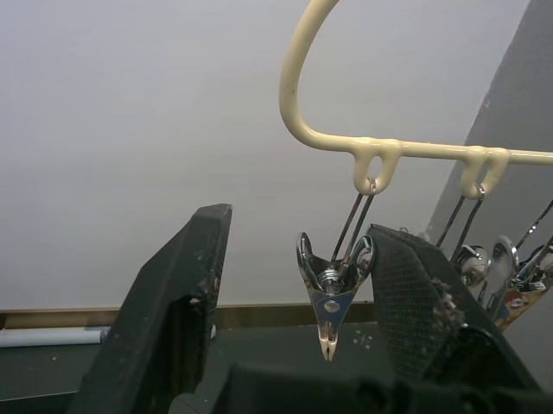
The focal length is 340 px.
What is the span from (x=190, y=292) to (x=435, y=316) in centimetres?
4.9

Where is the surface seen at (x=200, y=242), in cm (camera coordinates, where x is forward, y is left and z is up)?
(7.4, 1.7, -0.8)

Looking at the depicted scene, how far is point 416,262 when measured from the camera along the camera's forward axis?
7.6cm

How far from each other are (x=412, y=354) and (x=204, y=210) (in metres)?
0.060

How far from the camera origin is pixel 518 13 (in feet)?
2.479

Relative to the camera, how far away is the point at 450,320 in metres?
0.064

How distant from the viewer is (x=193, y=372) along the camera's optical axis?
0.233 feet

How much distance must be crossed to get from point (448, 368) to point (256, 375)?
1.52 inches

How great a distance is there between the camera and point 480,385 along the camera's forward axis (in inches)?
2.54

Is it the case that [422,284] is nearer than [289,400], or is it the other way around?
[289,400]

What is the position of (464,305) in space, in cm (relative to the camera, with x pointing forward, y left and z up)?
(6.6, -3.7, -2.0)

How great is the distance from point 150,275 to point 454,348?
62 mm

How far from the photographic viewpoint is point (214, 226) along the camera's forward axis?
0.263 feet

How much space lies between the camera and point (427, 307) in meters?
0.070

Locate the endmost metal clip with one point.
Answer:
(333, 293)

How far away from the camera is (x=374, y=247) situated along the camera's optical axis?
102 mm

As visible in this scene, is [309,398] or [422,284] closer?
[309,398]
